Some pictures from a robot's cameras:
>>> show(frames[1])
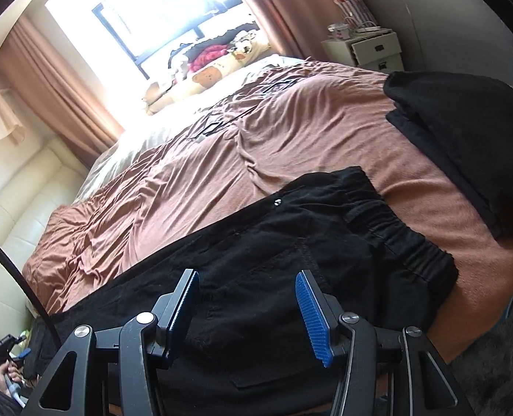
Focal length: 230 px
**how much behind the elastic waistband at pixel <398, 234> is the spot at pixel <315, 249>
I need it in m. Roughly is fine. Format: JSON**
{"estimate_m": 0.04}

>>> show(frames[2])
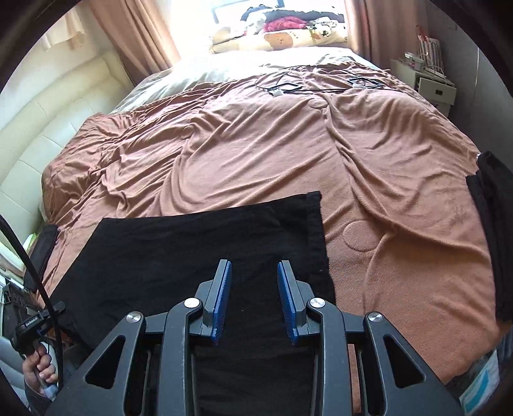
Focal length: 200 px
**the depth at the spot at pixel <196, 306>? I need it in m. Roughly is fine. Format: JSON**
{"estimate_m": 0.08}

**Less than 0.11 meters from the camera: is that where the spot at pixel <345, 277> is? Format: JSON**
{"estimate": false}

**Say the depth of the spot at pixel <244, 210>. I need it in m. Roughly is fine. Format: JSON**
{"estimate_m": 0.32}

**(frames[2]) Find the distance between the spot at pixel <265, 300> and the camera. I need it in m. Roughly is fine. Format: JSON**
{"estimate_m": 0.23}

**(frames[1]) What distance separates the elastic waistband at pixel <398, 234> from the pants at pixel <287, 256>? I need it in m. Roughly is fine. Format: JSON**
{"estimate_m": 0.12}

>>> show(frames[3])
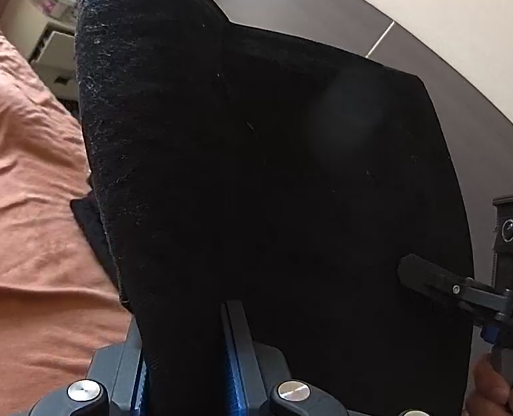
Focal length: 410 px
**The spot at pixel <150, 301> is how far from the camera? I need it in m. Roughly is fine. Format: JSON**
{"estimate_m": 0.10}

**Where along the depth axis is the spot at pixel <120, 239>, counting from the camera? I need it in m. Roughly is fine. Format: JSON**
{"estimate_m": 0.11}

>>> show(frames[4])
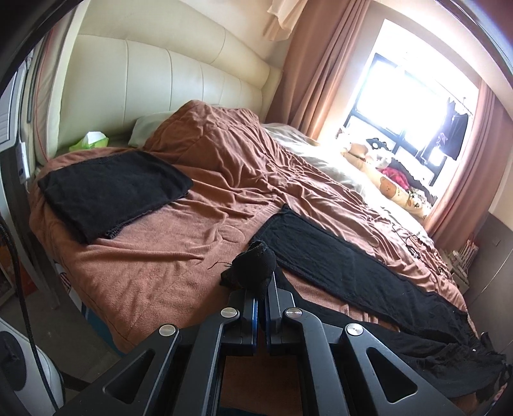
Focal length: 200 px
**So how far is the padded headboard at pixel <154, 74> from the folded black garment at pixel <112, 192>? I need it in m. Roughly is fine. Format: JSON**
{"estimate_m": 0.53}

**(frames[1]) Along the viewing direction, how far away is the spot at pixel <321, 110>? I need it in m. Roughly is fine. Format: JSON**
{"estimate_m": 0.50}

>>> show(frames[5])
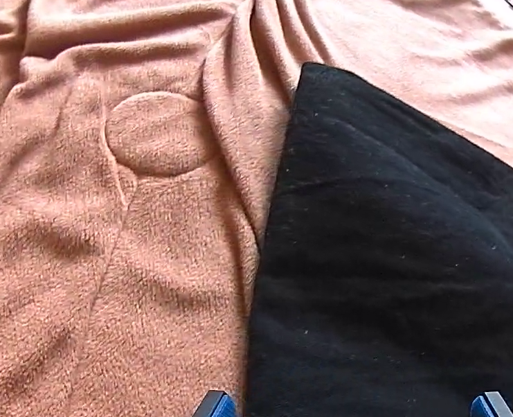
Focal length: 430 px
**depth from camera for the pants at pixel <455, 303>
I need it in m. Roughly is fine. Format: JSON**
{"estimate_m": 0.16}

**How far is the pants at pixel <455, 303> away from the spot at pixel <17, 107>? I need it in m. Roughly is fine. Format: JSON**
{"estimate_m": 0.21}

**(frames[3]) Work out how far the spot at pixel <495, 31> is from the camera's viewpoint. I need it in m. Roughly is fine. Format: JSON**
{"estimate_m": 1.12}

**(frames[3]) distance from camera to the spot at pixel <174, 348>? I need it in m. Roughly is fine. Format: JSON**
{"estimate_m": 0.10}

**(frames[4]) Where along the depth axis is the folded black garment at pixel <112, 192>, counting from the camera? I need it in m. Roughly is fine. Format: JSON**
{"estimate_m": 0.28}

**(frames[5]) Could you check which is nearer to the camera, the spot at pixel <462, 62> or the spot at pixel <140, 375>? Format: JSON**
{"estimate": "spot at pixel <140, 375>"}

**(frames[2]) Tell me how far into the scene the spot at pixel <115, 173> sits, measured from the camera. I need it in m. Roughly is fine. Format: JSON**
{"estimate_m": 0.55}

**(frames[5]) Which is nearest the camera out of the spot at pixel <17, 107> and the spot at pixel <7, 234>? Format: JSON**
{"estimate": "spot at pixel <7, 234>"}

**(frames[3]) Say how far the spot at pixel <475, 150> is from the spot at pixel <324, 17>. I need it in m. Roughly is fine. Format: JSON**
{"estimate_m": 0.69}

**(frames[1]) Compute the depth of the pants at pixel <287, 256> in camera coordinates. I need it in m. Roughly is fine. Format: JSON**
{"estimate_m": 0.26}

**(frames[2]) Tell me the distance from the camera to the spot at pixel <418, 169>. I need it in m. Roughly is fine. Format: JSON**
{"estimate_m": 0.27}

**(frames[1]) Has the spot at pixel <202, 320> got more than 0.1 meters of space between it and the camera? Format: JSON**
{"estimate": true}

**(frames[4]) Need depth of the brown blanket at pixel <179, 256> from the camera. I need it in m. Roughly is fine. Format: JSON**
{"estimate_m": 0.27}

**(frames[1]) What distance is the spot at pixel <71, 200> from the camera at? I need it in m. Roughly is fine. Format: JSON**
{"estimate_m": 1.27}

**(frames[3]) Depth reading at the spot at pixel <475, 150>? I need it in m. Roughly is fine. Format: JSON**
{"estimate_m": 1.20}

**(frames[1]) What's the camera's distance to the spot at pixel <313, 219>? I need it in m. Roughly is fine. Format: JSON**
{"estimate_m": 0.27}

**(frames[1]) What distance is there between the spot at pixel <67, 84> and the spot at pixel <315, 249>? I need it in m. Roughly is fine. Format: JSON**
{"estimate_m": 1.86}

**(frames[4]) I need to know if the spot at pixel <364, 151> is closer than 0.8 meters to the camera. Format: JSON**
{"estimate": false}

